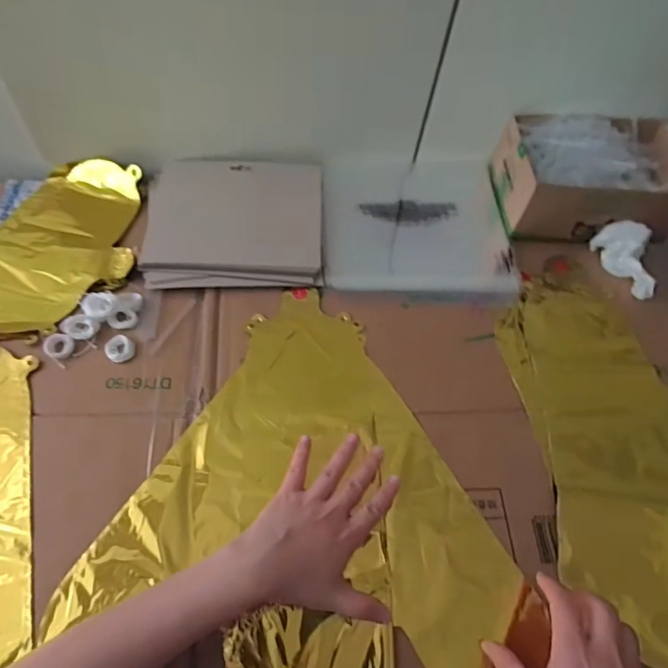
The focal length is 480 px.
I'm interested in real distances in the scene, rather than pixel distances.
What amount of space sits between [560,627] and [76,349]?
1.577 ft

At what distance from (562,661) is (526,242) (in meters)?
0.435

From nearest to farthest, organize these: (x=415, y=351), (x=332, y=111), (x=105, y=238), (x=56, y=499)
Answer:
1. (x=56, y=499)
2. (x=415, y=351)
3. (x=105, y=238)
4. (x=332, y=111)

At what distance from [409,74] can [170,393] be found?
510mm

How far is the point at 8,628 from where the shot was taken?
0.324 m

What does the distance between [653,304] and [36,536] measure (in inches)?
25.92

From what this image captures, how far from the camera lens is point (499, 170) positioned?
0.637 m

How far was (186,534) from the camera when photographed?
376mm

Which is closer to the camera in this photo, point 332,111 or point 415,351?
point 415,351

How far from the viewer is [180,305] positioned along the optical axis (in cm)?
51.2

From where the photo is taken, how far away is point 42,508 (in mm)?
379

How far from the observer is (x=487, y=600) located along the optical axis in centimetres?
37.8

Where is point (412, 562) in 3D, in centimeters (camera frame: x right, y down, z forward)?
(6.5, 19.6, 38.9)

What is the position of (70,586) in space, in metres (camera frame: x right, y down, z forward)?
(-0.215, 0.207, 0.345)

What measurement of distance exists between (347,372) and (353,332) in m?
0.050

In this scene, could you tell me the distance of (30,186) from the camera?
60.6 centimetres

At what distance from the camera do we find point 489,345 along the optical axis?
514 millimetres

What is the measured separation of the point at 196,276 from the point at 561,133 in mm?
433

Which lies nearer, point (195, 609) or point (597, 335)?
point (195, 609)

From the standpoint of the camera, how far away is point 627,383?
19.52 inches

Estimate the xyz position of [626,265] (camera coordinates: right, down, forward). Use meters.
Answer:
(0.318, -0.067, 0.580)

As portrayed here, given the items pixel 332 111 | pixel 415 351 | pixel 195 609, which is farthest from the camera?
pixel 332 111

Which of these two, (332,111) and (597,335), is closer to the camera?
(597,335)
